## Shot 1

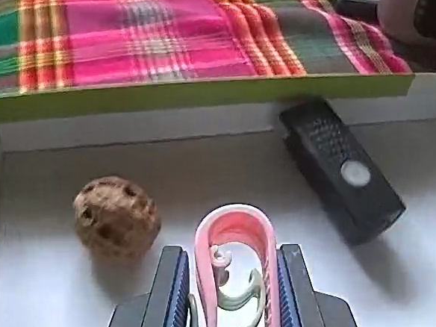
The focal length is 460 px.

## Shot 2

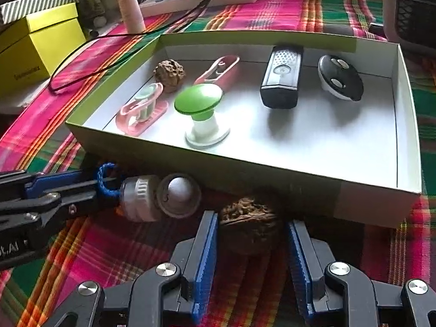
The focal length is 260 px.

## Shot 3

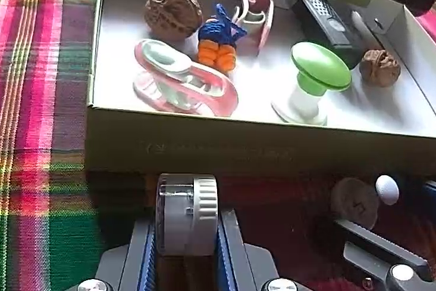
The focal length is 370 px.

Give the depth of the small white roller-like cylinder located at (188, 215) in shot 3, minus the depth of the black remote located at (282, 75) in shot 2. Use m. -0.080m.
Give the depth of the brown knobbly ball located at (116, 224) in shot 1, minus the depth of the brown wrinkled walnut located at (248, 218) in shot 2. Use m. 0.042m.
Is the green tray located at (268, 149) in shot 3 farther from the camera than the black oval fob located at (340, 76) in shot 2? No.
